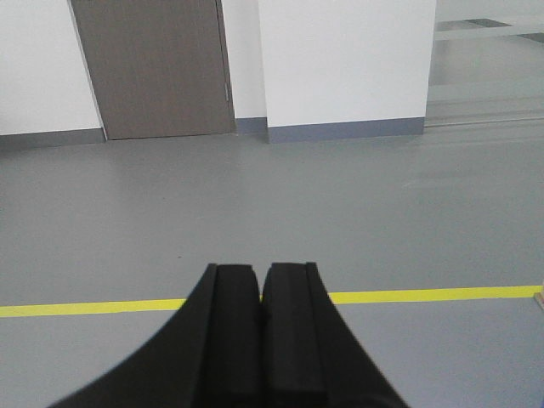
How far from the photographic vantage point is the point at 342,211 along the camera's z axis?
1.795 metres

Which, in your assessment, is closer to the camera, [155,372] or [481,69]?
[155,372]

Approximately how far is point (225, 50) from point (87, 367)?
1929 millimetres

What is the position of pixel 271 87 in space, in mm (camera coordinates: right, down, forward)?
(54, -564, 2408)

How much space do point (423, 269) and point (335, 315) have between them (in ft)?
4.711

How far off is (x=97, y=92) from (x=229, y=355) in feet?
9.483

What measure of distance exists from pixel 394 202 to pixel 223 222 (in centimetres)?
74.9

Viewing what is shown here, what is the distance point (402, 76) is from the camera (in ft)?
7.693

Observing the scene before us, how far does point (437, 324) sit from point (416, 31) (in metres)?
1.621

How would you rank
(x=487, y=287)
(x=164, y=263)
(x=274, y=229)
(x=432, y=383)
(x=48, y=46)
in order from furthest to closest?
(x=48, y=46) → (x=274, y=229) → (x=164, y=263) → (x=487, y=287) → (x=432, y=383)

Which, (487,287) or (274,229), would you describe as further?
(274,229)

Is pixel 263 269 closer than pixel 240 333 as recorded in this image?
No

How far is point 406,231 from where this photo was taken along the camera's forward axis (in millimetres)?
1626

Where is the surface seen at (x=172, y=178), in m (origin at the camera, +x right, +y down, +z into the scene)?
(-0.480, -0.038, 2.250)

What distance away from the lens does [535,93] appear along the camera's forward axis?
8.026 feet

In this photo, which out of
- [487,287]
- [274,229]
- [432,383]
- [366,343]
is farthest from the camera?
[274,229]

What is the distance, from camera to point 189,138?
108.58 inches

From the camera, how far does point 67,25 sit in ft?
8.295

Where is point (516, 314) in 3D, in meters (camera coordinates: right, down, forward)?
(0.733, 0.375, 1.216)

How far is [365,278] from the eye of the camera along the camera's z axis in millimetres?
1409

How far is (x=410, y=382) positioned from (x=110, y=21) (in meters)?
2.437

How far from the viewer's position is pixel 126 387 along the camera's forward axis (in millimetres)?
91

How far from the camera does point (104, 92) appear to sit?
2.710 m
